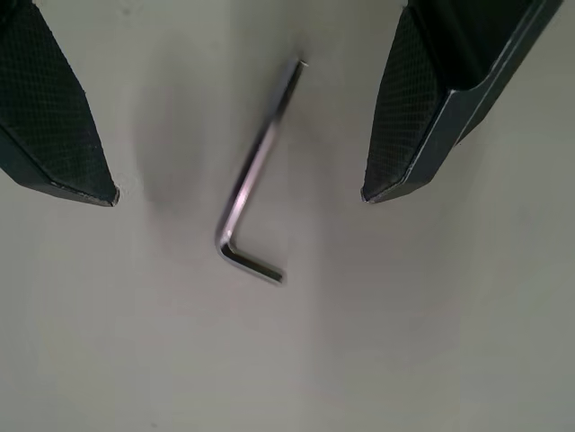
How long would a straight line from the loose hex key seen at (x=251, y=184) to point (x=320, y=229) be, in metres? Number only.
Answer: 0.027
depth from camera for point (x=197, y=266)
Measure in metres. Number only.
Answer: 0.124
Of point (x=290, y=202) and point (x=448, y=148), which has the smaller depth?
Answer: point (x=448, y=148)
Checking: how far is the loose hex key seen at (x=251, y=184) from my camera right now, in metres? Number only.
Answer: 0.115
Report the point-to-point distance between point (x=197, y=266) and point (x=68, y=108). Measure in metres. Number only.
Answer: 0.064
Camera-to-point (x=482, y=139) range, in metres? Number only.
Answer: 0.104
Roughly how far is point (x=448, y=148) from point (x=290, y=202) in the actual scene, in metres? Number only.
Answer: 0.058
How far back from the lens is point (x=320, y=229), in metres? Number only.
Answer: 0.118
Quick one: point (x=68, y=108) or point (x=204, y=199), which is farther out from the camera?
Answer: point (x=204, y=199)
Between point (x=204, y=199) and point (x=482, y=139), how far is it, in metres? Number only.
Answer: 0.088
